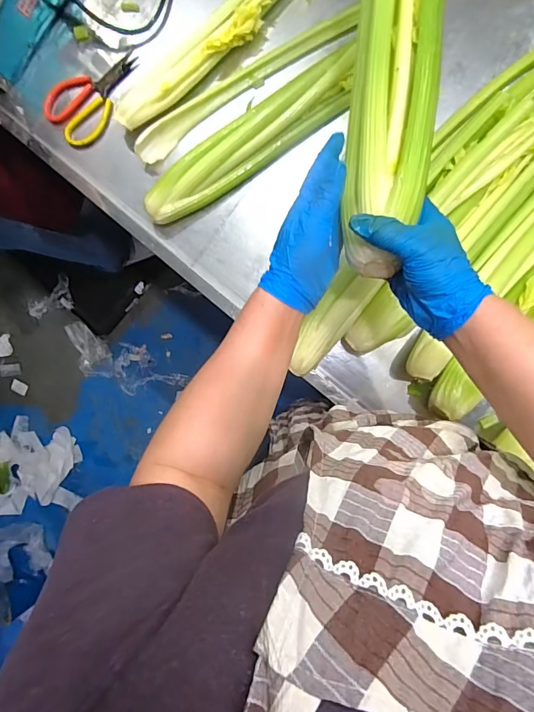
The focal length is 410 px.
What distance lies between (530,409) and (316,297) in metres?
0.205

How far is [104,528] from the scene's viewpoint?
28.5cm

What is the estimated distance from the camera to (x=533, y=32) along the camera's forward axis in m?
0.579

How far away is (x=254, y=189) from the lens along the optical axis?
60.7 cm

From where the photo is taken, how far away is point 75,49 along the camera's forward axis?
647 mm

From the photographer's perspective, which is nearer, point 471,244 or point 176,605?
point 176,605

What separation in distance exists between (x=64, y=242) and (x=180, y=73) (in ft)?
1.980

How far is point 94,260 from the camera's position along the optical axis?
1.176 m

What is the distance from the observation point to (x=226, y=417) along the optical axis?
373 mm

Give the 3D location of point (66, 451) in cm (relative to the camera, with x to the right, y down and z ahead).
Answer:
(-73.1, 34.6, 149.4)

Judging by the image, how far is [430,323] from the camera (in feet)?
1.215

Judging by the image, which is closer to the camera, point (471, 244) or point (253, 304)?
point (253, 304)

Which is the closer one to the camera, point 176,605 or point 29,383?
point 176,605

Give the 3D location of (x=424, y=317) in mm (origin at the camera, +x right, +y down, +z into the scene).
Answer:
(142, -35, 373)

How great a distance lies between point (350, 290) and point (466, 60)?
1.235 ft

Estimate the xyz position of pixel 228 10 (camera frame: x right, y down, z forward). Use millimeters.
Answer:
(-52, -474, 563)

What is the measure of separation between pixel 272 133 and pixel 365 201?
27.3cm

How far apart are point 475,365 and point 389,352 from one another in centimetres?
25.2

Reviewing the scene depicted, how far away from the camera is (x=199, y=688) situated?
166 mm

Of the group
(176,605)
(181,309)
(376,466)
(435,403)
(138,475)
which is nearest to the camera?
(176,605)

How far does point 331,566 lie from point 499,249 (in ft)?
1.680

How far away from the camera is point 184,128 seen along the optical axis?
60.4 cm

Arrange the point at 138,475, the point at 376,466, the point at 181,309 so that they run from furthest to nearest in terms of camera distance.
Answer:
the point at 181,309, the point at 138,475, the point at 376,466
